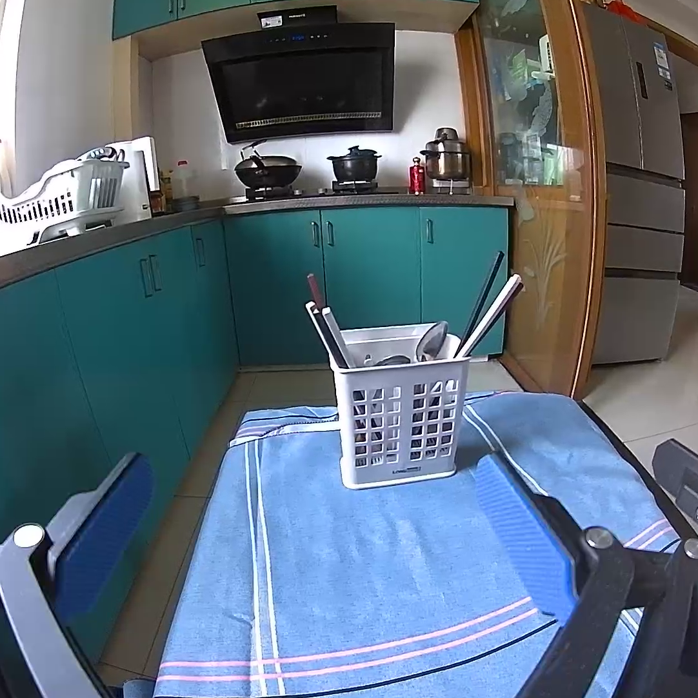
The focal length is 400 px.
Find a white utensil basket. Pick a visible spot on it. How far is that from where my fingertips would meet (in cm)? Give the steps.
Where the fingertips would meet: at (312, 444), depth: about 13.1 cm
White utensil basket: at (397, 413), depth: about 41.1 cm
Ahead = object depth - fingertip depth = 41.1 - 13.1 = 28.0 cm
Right of the fingertips: about 8.9 cm
Down from the fingertips: about 4.2 cm
Total distance = sqrt(ahead^2 + right^2 + down^2) = sqrt(28.0^2 + 8.9^2 + 4.2^2) = 29.7 cm
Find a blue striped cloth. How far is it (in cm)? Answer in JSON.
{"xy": [372, 625], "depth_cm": 27.3}
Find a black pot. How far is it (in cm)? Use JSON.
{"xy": [358, 165], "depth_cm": 174.8}
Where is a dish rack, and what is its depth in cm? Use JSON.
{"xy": [79, 194], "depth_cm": 77.3}
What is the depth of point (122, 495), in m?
0.094
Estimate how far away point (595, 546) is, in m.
0.063
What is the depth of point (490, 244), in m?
1.642
